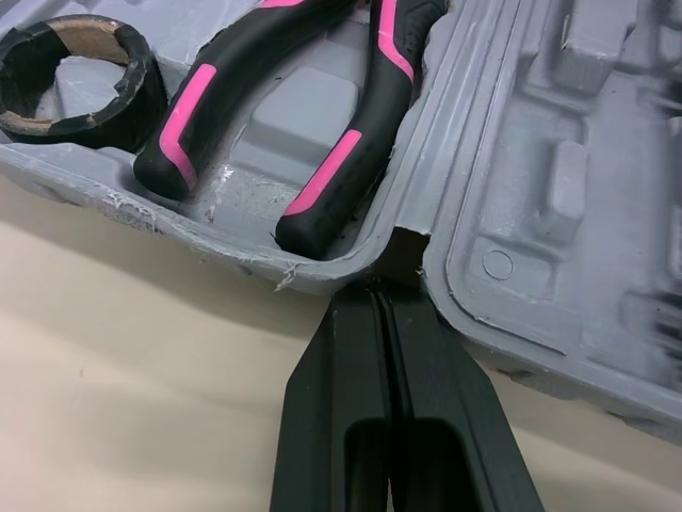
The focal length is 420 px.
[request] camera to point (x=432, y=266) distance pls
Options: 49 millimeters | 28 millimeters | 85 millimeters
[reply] 85 millimeters
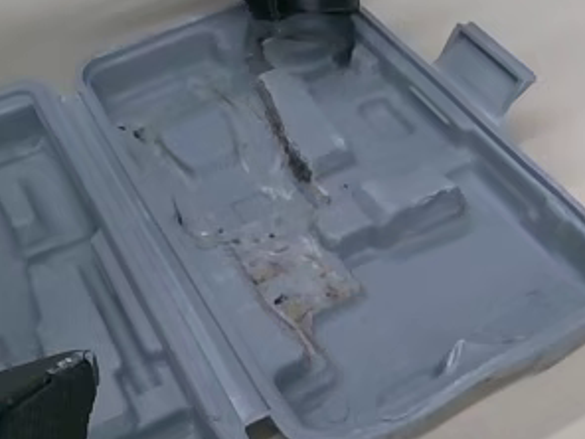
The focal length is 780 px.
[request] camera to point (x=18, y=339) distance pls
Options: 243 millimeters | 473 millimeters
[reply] 243 millimeters
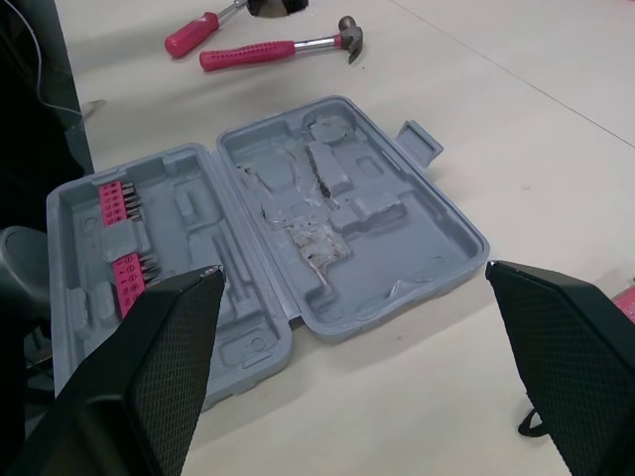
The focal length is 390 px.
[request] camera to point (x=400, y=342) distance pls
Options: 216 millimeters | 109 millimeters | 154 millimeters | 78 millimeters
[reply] 216 millimeters
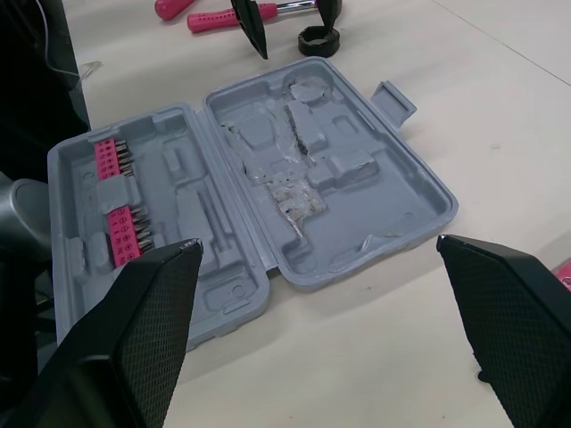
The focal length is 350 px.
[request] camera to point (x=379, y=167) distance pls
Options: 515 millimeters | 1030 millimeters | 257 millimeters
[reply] 257 millimeters
